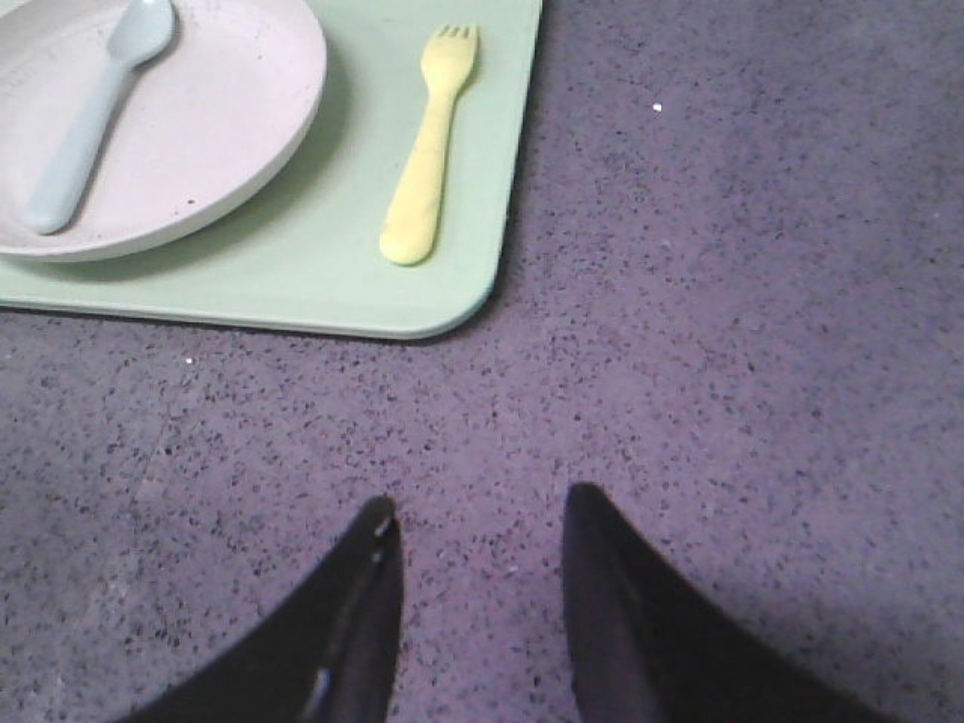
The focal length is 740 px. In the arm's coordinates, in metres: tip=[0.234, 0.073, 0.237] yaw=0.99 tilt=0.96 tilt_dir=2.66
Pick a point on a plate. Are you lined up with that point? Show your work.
Plate: at (216, 116)
Spot straight below the gripper: (554, 691)
Gap right in the image ≈ -0.147 m
Gap up in the image ≈ 0.259 m
Image right, in the arm's axes = (cos(yaw), sin(yaw)) = (cos(0.99), sin(0.99)) = (0.549, 0.836)
Image up, in the arm's axes = (-sin(yaw), cos(yaw)) = (-0.836, 0.549)
Move = gap right * image right + gap up * image up = -0.147 * (0.549, 0.836) + 0.259 * (-0.836, 0.549) = (-0.297, 0.019) m
Target = tip + move = (0.234, 0.073) + (-0.297, 0.019) = (-0.063, 0.092) m
Distance to move = sqrt((-0.297)^2 + 0.019^2) = 0.298 m
Lined up (within 0.02 m)? 0.298 >= 0.02, so no
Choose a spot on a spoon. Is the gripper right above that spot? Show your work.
Spoon: at (142, 33)
Spot straight below the gripper: (554, 691)
Gap right in the image ≈ -0.191 m
Gap up in the image ≈ 0.313 m
Image right, in the arm's axes = (cos(yaw), sin(yaw)) = (cos(0.99), sin(0.99)) = (0.549, 0.836)
Image up, in the arm's axes = (-sin(yaw), cos(yaw)) = (-0.836, 0.549)
Move = gap right * image right + gap up * image up = -0.191 * (0.549, 0.836) + 0.313 * (-0.836, 0.549) = (-0.367, 0.012) m
Target = tip + move = (0.234, 0.073) + (-0.367, 0.012) = (-0.133, 0.085) m
Distance to move = sqrt((-0.367)^2 + 0.012^2) = 0.367 m
Lined up (within 0.02 m)? 0.367 >= 0.02, so no
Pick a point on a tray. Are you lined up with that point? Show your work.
Tray: at (292, 262)
Spot straight below the gripper: (554, 691)
Gap right in the image ≈ -0.099 m
Gap up in the image ≈ 0.167 m
Image right, in the arm's axes = (cos(yaw), sin(yaw)) = (cos(0.99), sin(0.99)) = (0.549, 0.836)
Image up, in the arm's axes = (-sin(yaw), cos(yaw)) = (-0.836, 0.549)
Move = gap right * image right + gap up * image up = -0.099 * (0.549, 0.836) + 0.167 * (-0.836, 0.549) = (-0.194, 0.009) m
Target = tip + move = (0.234, 0.073) + (-0.194, 0.009) = (0.040, 0.082) m
Distance to move = sqrt((-0.194)^2 + 0.009^2) = 0.194 m
Lined up (within 0.02 m)? 0.194 >= 0.02, so no
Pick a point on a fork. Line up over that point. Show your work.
Fork: at (407, 240)
Spot straight below the gripper: (554, 691)
Gap right in the image ≈ -0.049 m
Gap up in the image ≈ 0.171 m
Image right, in the arm's axes = (cos(yaw), sin(yaw)) = (cos(0.99), sin(0.99)) = (0.549, 0.836)
Image up, in the arm's axes = (-sin(yaw), cos(yaw)) = (-0.836, 0.549)
Move = gap right * image right + gap up * image up = -0.049 * (0.549, 0.836) + 0.171 * (-0.836, 0.549) = (-0.170, 0.053) m
Target = tip + move = (0.234, 0.073) + (-0.170, 0.053) = (0.064, 0.126) m
Distance to move = sqrt((-0.170)^2 + 0.053^2) = 0.178 m
Lined up before moving (within 0.02 m)? 0.178 >= 0.02, so no
